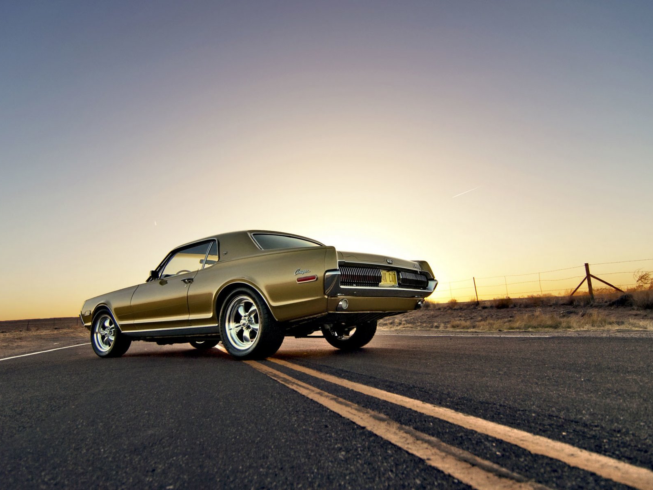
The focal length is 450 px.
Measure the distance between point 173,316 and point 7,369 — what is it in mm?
2237

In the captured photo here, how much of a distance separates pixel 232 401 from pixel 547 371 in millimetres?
2512

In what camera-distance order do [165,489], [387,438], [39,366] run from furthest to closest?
1. [39,366]
2. [387,438]
3. [165,489]

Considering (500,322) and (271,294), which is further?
(500,322)

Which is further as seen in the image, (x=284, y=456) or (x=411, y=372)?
(x=411, y=372)

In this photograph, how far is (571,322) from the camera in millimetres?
12130

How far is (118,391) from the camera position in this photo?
3829 millimetres

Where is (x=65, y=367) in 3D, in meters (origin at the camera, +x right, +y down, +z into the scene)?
(-3.56, 1.67, 6.05)

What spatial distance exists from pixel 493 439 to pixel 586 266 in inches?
810

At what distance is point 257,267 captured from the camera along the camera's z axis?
18.1ft

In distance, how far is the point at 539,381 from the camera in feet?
10.6

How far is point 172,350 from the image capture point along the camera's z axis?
8717mm

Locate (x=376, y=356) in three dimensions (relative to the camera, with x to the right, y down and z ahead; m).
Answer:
(0.60, 1.34, 5.37)

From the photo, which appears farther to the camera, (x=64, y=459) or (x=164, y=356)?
(x=164, y=356)

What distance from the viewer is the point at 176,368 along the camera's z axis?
17.0 feet

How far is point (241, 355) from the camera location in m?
5.59

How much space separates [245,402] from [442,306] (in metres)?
26.1

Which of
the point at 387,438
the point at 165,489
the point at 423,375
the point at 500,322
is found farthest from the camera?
the point at 500,322

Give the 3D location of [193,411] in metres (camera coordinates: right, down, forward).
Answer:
(-0.85, 1.06, 2.85)

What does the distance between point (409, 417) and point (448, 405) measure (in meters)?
0.38

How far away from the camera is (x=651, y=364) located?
374cm

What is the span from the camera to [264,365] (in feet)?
16.2

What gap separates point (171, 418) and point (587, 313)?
17915 millimetres
